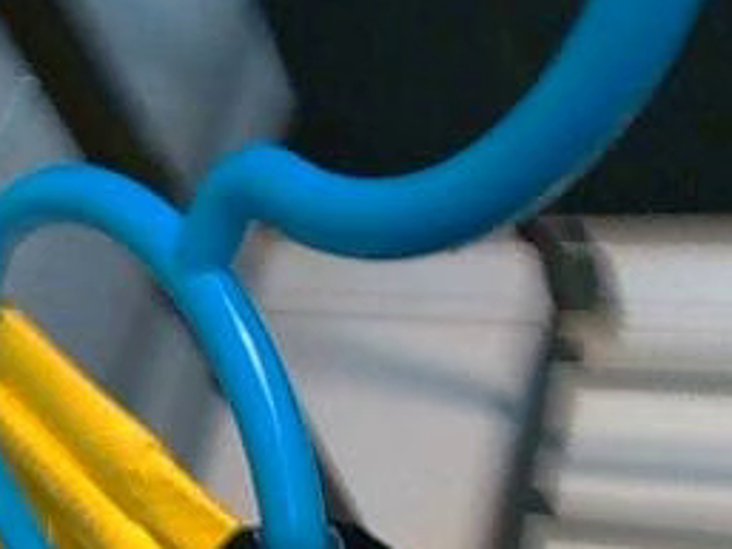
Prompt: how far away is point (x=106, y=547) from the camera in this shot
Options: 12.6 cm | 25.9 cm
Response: 12.6 cm

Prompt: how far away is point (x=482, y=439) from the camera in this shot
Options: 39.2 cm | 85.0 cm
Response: 85.0 cm

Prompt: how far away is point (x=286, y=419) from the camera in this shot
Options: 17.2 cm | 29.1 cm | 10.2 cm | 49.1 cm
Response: 10.2 cm

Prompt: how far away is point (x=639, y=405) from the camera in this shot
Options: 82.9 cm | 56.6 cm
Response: 82.9 cm

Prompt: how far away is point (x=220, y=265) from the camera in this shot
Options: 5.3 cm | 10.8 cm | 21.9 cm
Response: 10.8 cm

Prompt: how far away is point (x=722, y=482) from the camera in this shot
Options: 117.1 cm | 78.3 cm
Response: 78.3 cm

